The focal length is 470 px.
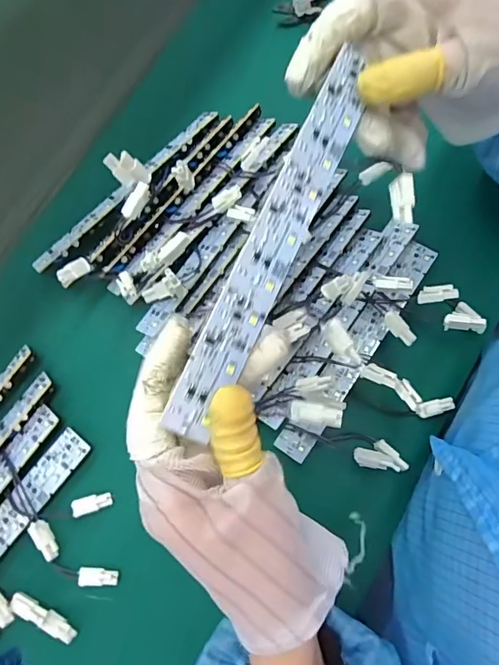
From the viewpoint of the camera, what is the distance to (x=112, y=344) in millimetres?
364

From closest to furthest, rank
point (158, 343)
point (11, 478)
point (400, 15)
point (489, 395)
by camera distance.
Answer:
1. point (158, 343)
2. point (400, 15)
3. point (489, 395)
4. point (11, 478)

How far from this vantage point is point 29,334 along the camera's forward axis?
0.363m

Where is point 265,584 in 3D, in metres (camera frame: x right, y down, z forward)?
(0.006, 0.102, 0.189)

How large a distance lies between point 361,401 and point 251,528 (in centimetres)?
19.0

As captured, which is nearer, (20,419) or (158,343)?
(158,343)

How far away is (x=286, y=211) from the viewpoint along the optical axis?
20.8cm

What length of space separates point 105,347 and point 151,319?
1.87 inches

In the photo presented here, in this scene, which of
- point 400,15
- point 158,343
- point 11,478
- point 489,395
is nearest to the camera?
point 158,343

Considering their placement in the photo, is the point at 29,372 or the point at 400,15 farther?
the point at 29,372

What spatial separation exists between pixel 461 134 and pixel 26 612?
0.401m

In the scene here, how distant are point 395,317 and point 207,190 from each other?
0.581 feet

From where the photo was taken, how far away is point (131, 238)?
14.48 inches

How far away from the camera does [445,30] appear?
8.60 inches

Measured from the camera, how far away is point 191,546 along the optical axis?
18.3 centimetres

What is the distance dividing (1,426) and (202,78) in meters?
0.375

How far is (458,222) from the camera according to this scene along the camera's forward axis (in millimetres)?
380

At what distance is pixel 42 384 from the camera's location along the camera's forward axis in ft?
1.133

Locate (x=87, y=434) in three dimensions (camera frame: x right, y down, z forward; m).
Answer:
(-0.120, 0.076, 0.347)

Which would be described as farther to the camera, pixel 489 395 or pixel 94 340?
pixel 94 340

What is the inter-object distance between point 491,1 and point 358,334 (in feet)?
0.692

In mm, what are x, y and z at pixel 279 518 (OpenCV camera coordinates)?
(12, 76, 191)

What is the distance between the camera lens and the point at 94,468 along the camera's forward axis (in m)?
0.341
